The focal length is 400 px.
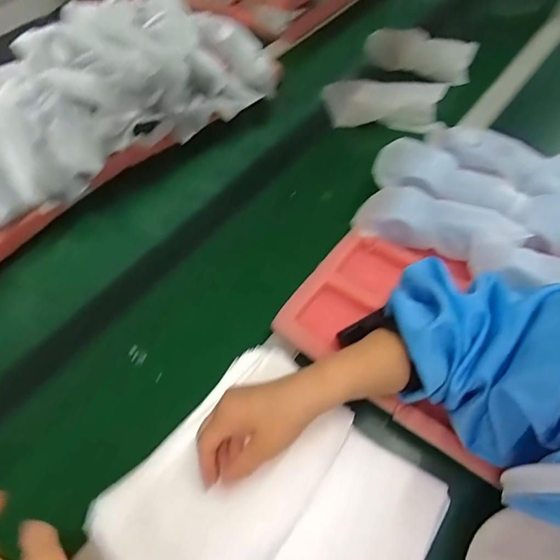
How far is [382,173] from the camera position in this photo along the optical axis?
53.6 cm

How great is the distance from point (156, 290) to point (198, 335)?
83mm

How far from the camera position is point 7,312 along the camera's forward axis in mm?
650

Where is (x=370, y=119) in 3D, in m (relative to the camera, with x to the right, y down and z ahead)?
(0.157, -0.280, 0.689)

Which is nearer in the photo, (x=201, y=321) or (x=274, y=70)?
(x=201, y=321)

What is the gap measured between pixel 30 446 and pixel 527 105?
111.0 cm

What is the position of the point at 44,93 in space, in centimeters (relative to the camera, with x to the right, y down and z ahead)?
(-34.4, -27.2, 57.8)

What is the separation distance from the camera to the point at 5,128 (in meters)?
0.576

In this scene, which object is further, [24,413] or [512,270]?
[24,413]

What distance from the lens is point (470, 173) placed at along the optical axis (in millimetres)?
517

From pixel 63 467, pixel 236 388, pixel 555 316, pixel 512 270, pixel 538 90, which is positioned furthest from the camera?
pixel 538 90

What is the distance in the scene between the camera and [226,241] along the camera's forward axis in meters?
0.550

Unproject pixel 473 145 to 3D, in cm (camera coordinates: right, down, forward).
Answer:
(26.8, -18.7, 54.9)

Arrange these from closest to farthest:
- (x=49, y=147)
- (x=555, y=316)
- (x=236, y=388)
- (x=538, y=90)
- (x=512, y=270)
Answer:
(x=555, y=316) < (x=236, y=388) < (x=512, y=270) < (x=49, y=147) < (x=538, y=90)

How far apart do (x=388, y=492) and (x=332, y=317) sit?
19.2cm

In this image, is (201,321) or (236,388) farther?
(201,321)

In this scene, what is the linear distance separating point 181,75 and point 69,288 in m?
0.403

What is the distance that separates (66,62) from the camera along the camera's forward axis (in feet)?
1.903

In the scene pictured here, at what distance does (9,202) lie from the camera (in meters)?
0.560

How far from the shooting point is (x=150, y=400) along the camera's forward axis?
0.530m

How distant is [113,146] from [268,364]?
423 mm

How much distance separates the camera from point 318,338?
1.486 feet

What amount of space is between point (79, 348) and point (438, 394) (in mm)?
437
